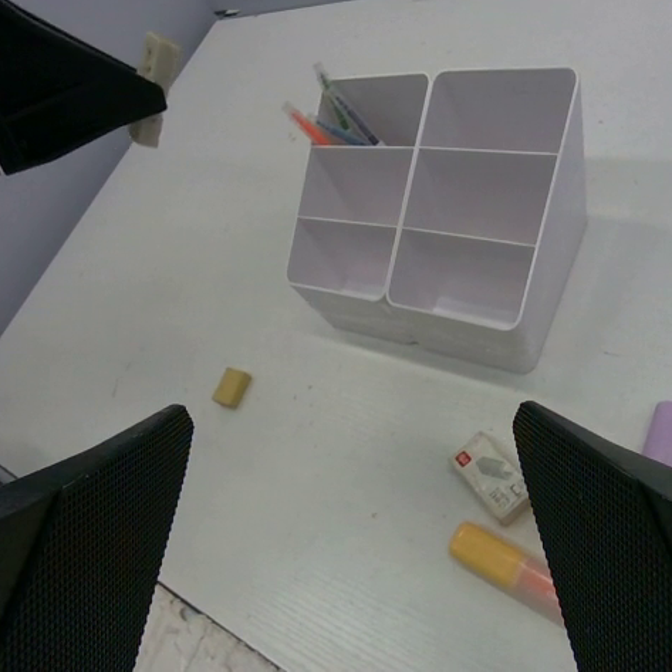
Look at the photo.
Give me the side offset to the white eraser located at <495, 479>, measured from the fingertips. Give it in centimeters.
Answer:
right 8.8cm
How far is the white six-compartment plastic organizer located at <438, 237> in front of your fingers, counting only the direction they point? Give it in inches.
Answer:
8.0in
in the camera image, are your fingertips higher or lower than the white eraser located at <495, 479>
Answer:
higher
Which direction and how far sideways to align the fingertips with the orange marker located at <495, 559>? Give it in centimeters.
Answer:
right 8.3cm
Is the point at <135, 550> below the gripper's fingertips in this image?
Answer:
yes
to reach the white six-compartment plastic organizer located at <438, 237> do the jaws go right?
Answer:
yes
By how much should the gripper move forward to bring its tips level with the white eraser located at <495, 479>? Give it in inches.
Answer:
2.9in
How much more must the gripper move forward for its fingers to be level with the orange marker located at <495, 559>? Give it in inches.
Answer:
1.1in
